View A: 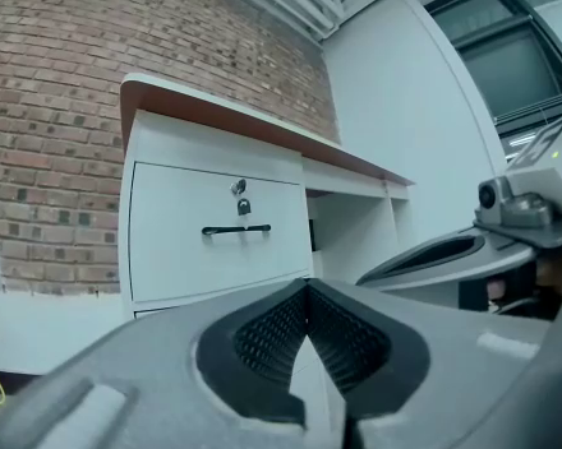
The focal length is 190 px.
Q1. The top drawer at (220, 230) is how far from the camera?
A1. Approximately 10.6 in

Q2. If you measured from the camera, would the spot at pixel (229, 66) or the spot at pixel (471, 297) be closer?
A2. The spot at pixel (471, 297)

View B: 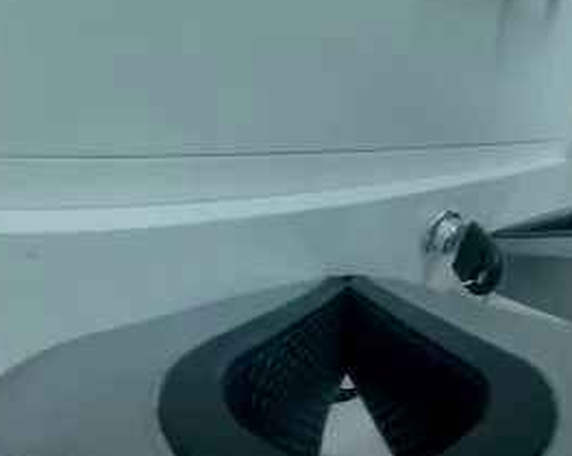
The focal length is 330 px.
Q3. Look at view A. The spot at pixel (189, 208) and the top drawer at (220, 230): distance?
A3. Approximately 2.1 in

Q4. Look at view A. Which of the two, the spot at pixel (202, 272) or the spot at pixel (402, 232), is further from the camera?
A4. The spot at pixel (402, 232)

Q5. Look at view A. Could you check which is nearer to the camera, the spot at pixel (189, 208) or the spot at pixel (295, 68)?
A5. The spot at pixel (189, 208)

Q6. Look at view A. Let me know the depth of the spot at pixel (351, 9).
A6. Approximately 43.8 in

